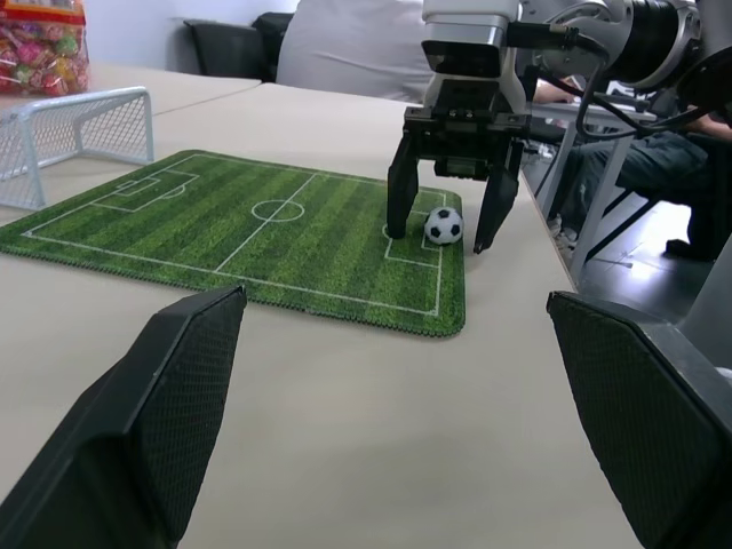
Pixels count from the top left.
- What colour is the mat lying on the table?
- The mat is green with white lines.
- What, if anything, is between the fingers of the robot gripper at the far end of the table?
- A small toy ball is between its fingers.
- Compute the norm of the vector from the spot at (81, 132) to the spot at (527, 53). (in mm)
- 335 mm
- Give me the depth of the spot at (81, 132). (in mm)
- 351 mm
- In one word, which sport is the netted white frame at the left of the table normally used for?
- Soccer.
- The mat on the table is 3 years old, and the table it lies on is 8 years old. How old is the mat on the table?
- The mat is 3 years old.
